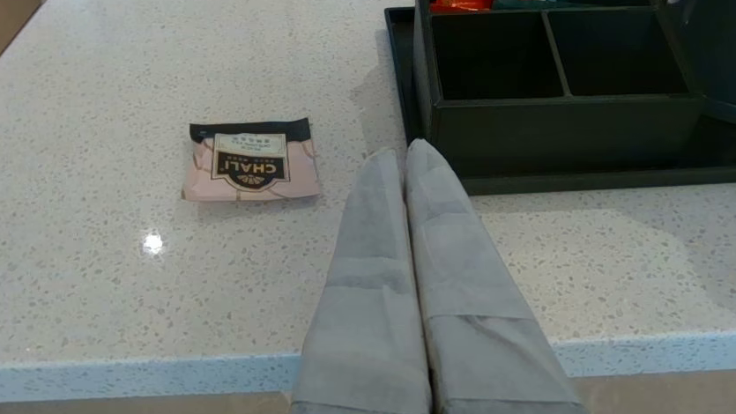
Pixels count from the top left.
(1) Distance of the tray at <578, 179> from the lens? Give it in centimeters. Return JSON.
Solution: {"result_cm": 36.8}
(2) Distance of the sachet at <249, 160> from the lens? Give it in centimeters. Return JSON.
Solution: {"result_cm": 39.4}
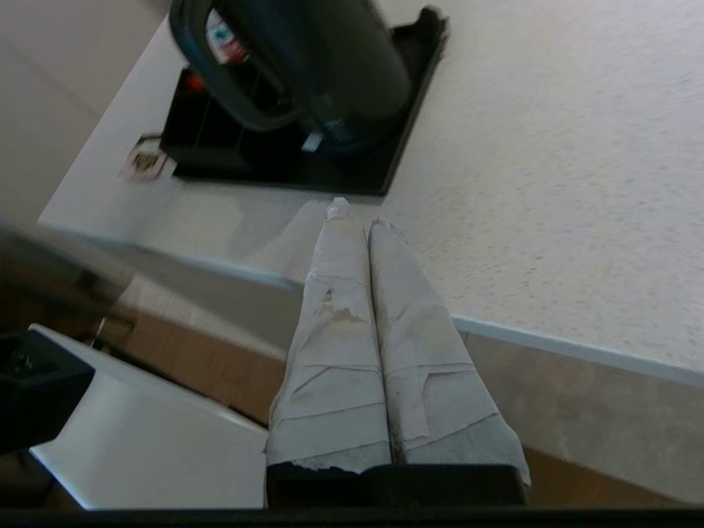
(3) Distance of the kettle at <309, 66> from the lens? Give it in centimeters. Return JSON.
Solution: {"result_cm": 43.6}
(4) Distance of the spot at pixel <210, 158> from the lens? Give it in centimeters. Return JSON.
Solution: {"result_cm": 57.6}
